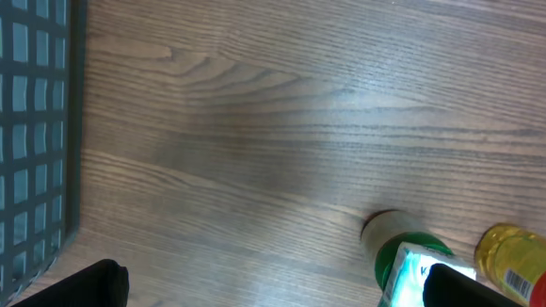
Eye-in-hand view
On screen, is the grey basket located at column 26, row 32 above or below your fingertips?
above
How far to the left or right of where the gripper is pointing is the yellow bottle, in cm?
22.2 cm right
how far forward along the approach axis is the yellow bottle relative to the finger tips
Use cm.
13.2 cm
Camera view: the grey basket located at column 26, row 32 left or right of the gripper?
left
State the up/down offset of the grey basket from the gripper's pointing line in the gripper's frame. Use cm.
6.5 cm up
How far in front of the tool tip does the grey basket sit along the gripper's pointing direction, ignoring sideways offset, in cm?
17.6 cm
